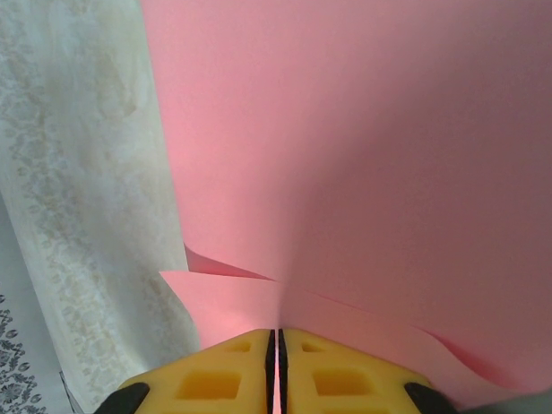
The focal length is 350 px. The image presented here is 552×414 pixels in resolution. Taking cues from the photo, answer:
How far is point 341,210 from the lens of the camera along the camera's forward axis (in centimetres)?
6.8

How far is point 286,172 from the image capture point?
76 millimetres

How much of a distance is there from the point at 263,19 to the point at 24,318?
0.647 metres

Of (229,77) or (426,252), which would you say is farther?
(229,77)

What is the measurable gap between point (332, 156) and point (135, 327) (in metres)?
0.171

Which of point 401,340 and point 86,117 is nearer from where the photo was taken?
point 401,340

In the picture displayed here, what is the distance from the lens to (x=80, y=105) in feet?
0.524

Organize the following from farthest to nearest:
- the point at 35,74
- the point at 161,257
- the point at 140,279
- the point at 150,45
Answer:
the point at 35,74 → the point at 140,279 → the point at 161,257 → the point at 150,45

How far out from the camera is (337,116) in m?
0.063

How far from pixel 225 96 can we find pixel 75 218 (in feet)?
0.600

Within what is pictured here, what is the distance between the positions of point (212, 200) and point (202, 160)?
0.037ft

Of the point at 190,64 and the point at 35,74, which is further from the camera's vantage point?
the point at 35,74

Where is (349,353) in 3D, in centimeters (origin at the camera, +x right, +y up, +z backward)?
(1.6, -3.1, -7.4)

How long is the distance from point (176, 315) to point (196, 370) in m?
0.080

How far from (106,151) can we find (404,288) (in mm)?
136

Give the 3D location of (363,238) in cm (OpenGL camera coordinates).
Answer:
(1.6, -0.6, -6.6)

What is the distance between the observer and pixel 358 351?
0.246ft

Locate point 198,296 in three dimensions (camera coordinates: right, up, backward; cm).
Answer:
(-2.7, -3.1, -12.4)

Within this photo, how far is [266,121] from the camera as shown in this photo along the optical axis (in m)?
0.076

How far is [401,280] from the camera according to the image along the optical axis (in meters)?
0.063

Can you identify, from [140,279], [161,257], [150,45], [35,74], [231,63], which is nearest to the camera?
[231,63]

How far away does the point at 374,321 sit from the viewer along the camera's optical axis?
7.0 centimetres

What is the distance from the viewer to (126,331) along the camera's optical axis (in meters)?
0.208
